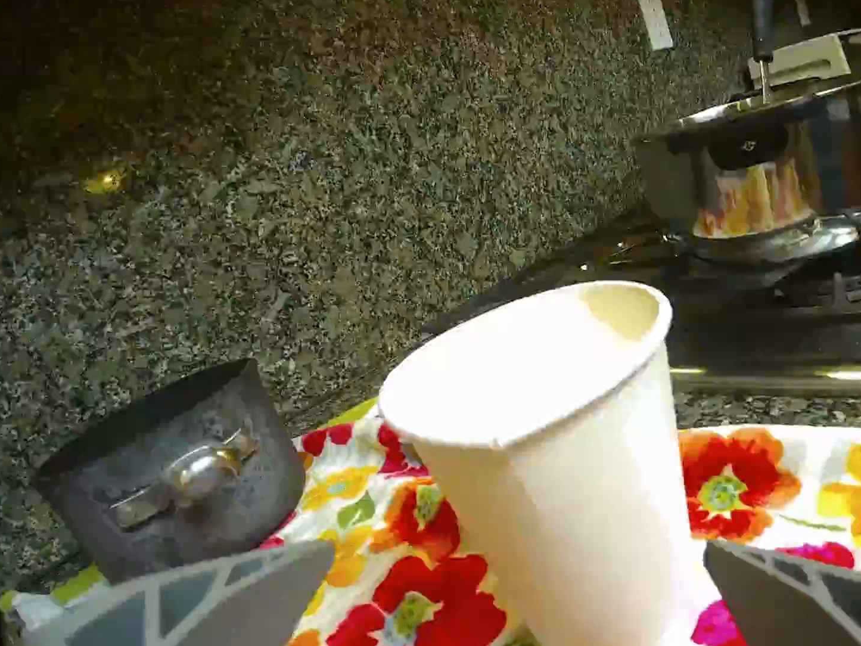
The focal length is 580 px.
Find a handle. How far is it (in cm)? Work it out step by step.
Location: (212, 465)
Endpoints: (118, 527), (253, 437)
Size in the image = sqrt((253 - 118)^2 + (527 - 437)^2) = 162 px
Actual size ≈ 8.7 cm
Depth = focal length * actual size / size in the image = 580 * 8.7 / 162 = 31.1 cm
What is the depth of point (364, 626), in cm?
24.2
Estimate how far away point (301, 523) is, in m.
0.347
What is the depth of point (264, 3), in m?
0.516
